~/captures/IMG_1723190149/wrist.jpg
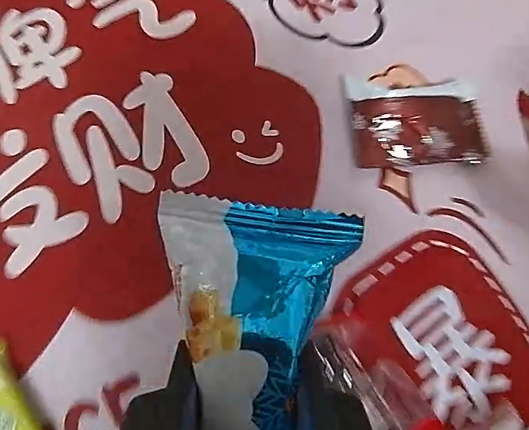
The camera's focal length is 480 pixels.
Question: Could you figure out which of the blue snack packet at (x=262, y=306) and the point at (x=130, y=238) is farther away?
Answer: The point at (x=130, y=238).

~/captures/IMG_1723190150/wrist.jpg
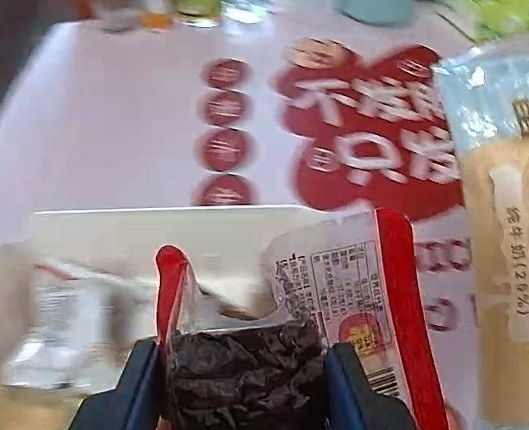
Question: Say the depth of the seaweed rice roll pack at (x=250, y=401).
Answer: ~4.1 inches.

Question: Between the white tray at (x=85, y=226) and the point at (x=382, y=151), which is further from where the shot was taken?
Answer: The point at (x=382, y=151).

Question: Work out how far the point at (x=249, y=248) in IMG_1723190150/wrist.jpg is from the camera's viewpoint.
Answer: ~13.9 inches.

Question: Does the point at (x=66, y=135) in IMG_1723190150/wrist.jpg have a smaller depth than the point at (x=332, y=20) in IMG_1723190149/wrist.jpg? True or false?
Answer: False.

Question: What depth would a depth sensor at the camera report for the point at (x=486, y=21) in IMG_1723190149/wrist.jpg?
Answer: ~11.6 inches.

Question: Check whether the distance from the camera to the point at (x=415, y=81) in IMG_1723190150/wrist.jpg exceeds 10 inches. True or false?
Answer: True.

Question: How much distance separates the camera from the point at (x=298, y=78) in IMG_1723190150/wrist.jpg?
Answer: ~21.9 inches.

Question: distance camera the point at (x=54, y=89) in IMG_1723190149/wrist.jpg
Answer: ~9.6 inches.

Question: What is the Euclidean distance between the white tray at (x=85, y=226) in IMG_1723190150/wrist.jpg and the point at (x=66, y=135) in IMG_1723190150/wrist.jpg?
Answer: ~8.7 inches.

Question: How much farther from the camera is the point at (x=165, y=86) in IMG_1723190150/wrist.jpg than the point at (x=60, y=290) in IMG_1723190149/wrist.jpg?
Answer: 13.7 inches.

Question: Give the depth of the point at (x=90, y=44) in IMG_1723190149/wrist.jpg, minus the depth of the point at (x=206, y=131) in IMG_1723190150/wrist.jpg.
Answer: -9.6 inches.

